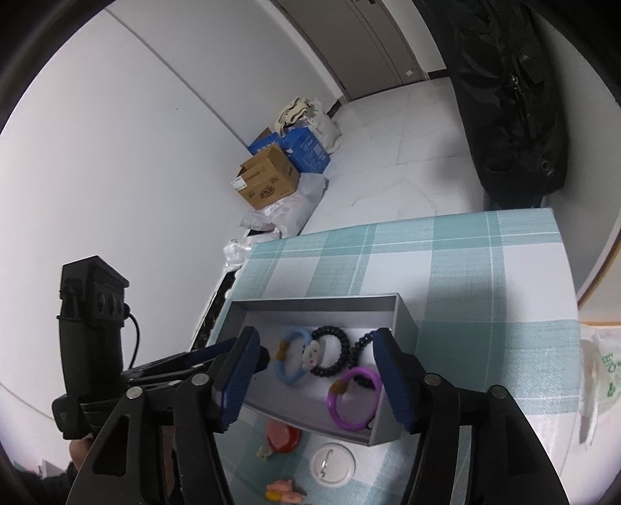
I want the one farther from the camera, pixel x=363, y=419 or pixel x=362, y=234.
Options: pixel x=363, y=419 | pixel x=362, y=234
pixel x=362, y=234

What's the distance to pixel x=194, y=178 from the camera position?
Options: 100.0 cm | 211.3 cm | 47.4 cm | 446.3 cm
100.0 cm

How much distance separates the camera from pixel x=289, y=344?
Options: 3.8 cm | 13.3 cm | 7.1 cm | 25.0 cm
25.0 cm

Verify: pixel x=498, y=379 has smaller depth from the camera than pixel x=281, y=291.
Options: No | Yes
Yes

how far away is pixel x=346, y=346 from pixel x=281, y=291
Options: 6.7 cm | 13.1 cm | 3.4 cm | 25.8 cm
13.1 cm

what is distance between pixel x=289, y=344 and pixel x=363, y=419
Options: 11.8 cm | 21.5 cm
11.8 cm

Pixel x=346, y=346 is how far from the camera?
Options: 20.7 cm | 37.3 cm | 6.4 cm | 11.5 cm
20.7 cm

